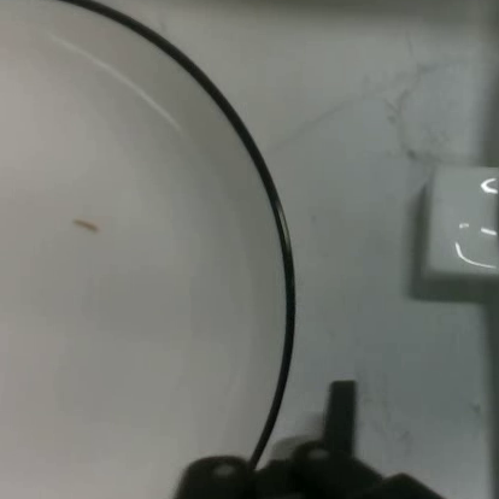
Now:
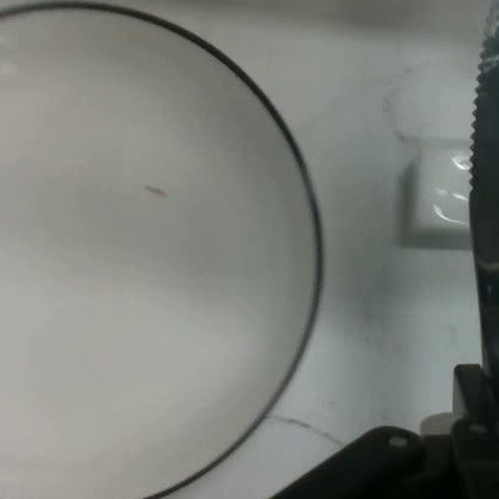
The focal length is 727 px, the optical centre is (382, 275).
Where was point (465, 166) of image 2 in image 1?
[496, 188]
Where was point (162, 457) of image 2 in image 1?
out of view
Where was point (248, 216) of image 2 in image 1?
[209, 257]
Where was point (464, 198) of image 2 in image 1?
[493, 232]
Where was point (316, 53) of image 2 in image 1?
[302, 48]
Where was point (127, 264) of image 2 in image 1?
[48, 321]
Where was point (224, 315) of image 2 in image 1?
[173, 389]
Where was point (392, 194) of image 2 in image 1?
[399, 229]
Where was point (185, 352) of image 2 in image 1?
[119, 440]
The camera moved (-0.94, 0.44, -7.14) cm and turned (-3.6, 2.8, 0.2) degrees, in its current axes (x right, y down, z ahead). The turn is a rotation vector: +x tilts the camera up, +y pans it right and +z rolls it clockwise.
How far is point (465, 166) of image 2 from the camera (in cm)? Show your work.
Same point in image 1: (496, 188)
Lens distortion: small
With the camera's turn undone = (496, 188) rotated by (3.6, -2.8, -0.2) degrees = (460, 142)
Shift in y = 142 - 166 = -24 px
Pixels from centre = 142 - 275 = -133 px
Depth = (focal length · move down - pixels from centre · move ahead) / shift = (727 · 0.44 - (-133) · (-7.14)) / (-24) = (319.88 - 949.62) / (-24) = -629.74 / (-24) = 26.2 cm
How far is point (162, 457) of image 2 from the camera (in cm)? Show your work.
Same point in image 1: out of view, so can't triangulate
Estimated depth ≈ 27.2 cm
